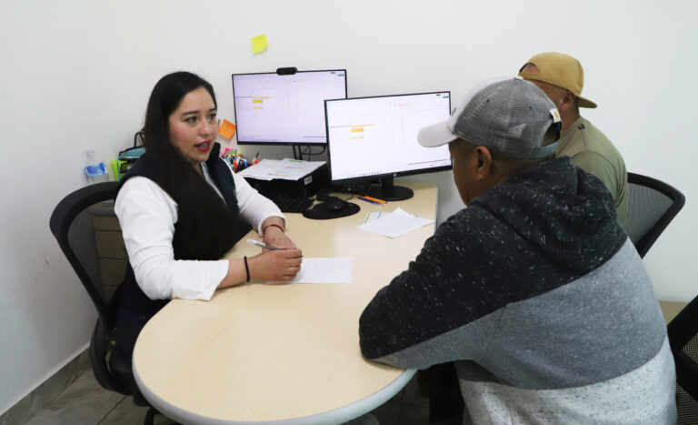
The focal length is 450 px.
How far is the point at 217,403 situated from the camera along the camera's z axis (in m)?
0.83

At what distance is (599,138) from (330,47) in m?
1.31

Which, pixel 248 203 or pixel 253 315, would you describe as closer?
pixel 253 315

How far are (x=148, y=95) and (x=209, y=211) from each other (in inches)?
56.5

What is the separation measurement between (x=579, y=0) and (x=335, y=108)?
1.15 m

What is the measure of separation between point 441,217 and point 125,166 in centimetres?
166

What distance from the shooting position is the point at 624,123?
2.01 metres

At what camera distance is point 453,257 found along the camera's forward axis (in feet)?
2.41

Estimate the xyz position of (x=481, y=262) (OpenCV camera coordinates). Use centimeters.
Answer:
(21, 8, 71)

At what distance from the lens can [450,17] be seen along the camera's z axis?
2068mm

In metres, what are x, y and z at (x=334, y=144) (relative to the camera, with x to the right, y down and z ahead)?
(-0.06, -0.29, 1.91)

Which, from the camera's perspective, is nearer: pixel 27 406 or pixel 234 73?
pixel 27 406

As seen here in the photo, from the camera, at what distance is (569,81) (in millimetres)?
1675

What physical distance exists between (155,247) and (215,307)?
0.80ft

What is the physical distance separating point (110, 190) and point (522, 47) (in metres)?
1.80

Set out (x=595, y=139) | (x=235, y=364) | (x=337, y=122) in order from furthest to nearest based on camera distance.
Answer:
(x=337, y=122), (x=595, y=139), (x=235, y=364)

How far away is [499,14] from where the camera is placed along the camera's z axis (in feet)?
6.61

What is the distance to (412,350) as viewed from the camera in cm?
82

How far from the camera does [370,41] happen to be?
7.15ft

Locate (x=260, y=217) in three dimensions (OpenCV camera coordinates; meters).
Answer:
(-0.34, 0.02, 1.69)

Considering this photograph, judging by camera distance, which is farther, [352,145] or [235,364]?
[352,145]

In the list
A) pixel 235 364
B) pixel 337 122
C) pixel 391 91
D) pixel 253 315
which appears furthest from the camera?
pixel 391 91

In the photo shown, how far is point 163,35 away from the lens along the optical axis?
8.00 ft
